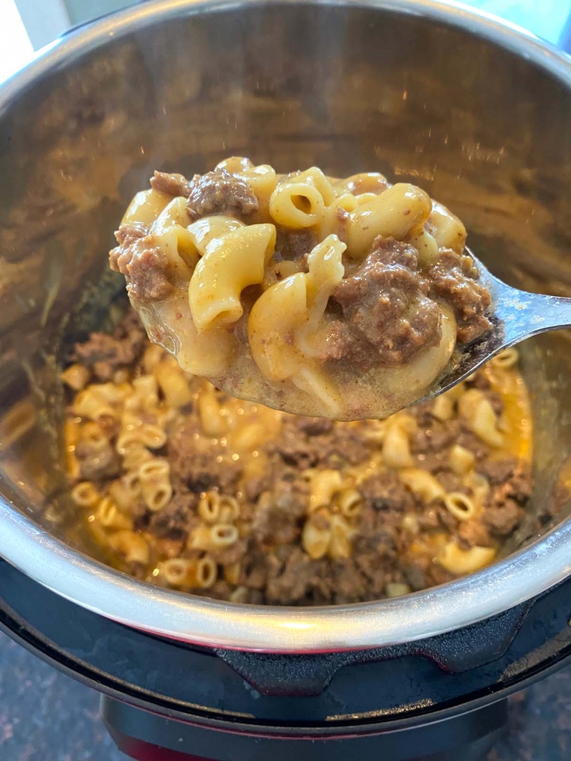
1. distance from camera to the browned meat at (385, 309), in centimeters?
15.4 cm
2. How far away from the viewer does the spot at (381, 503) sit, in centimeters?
20.5 cm
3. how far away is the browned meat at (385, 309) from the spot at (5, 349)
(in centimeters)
8.6 cm
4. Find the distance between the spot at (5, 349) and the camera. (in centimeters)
18.6 cm
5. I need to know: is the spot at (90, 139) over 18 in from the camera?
No
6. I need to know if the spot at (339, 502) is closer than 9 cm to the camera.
No
